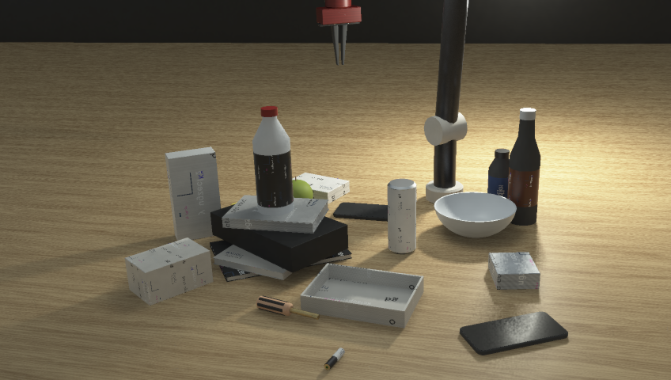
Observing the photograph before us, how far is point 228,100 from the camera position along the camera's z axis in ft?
8.449

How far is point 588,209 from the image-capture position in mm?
1504

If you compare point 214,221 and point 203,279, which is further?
point 214,221

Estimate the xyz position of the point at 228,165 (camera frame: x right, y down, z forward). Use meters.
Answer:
(-0.280, -0.063, 1.867)

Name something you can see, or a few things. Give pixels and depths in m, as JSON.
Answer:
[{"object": "phone", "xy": [513, 332], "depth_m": 1.050}, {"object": "bottle", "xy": [272, 165], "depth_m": 1.261}]

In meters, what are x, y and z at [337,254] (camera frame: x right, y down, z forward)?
(0.004, 0.119, 1.318)

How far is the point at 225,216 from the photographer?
1.298 meters

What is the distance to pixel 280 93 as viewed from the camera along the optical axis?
8.713 ft

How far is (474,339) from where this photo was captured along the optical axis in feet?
3.405

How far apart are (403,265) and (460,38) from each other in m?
0.478

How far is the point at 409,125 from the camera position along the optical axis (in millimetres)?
2177

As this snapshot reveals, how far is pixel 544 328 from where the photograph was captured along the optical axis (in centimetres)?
105.9

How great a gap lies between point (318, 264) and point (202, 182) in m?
0.288

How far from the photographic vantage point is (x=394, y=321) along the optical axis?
109.1cm

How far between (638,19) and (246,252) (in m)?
2.756

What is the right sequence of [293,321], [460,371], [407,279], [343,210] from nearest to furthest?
[460,371] < [293,321] < [407,279] < [343,210]

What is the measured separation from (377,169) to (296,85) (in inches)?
42.72

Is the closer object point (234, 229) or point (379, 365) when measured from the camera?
point (379, 365)
